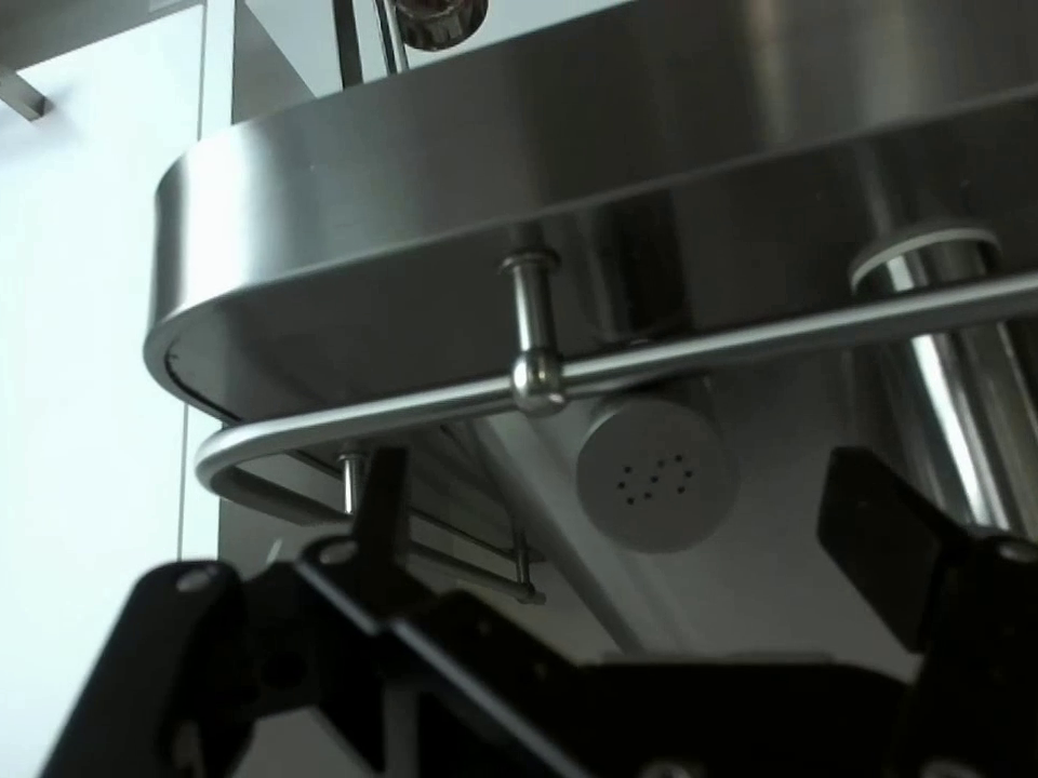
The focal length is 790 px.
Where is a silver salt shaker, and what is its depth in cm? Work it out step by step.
Pixel: (655, 475)
Edges: (577, 490), (731, 452)
Apparent size = sqrt((731 - 577)**2 + (490 - 452)**2) = 159 px
Physical size ~ 3.5 cm
Depth = focal length * physical size / apparent size = 790 * 3.5 / 159 = 17.4 cm
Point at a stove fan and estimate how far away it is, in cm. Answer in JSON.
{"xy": [458, 161], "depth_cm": 17.8}
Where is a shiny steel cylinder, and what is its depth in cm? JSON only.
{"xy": [967, 399], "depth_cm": 17.8}
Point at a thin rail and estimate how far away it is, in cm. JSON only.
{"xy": [739, 340], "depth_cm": 16.3}
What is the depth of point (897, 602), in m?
0.134
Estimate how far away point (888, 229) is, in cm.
18.7
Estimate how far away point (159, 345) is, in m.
0.211
